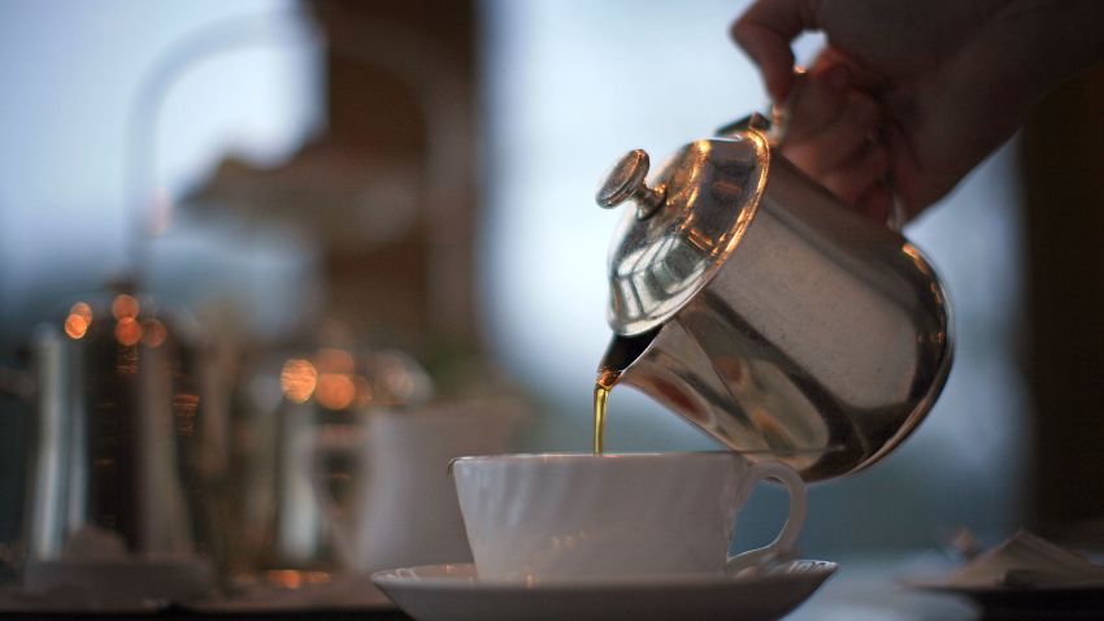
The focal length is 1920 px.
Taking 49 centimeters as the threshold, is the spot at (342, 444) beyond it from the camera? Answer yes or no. Yes
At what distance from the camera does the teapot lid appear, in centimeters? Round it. Approx. 65 centimeters
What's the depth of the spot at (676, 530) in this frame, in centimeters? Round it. Approx. 59 centimeters
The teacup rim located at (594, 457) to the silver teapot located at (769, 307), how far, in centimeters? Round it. Approx. 9 centimeters
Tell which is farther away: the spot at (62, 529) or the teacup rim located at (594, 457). The spot at (62, 529)
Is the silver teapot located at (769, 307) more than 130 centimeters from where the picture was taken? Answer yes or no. No
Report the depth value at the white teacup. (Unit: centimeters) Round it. Approx. 59 centimeters
